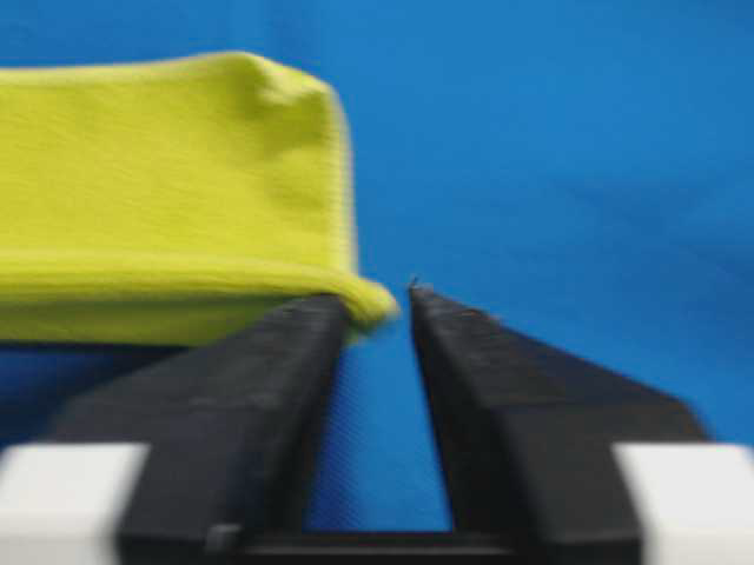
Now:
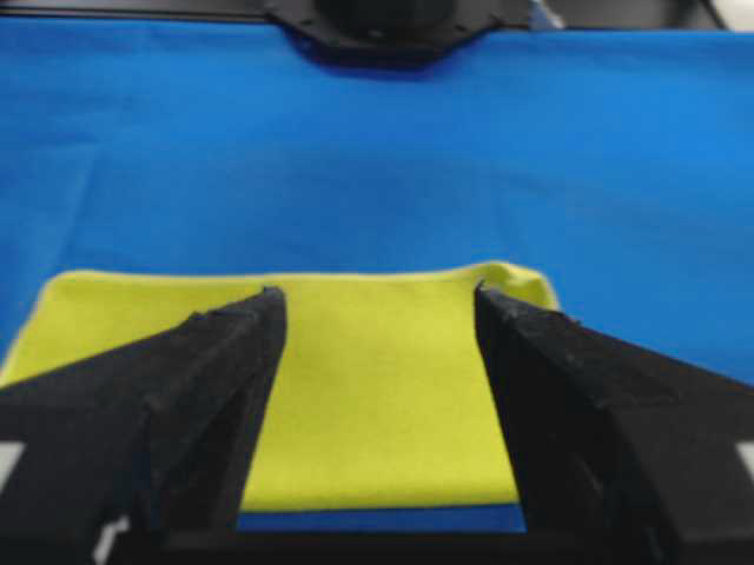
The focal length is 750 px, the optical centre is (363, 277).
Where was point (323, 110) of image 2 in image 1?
out of view
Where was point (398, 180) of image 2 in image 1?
out of view
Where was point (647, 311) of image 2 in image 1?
[501, 119]
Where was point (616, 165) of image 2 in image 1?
out of view
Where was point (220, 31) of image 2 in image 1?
out of view
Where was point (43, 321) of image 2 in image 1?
out of view
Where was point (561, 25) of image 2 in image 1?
out of view
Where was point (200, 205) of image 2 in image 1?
out of view
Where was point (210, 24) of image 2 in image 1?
out of view
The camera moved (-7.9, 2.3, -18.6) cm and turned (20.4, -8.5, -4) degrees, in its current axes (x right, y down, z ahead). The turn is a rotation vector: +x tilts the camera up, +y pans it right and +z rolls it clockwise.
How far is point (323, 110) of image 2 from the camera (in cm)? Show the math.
In image 1: out of view, so can't triangulate
Depth by eye ≈ 58.5 cm
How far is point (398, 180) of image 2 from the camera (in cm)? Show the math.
In image 1: out of view, so can't triangulate
Depth by eye ≈ 52.4 cm
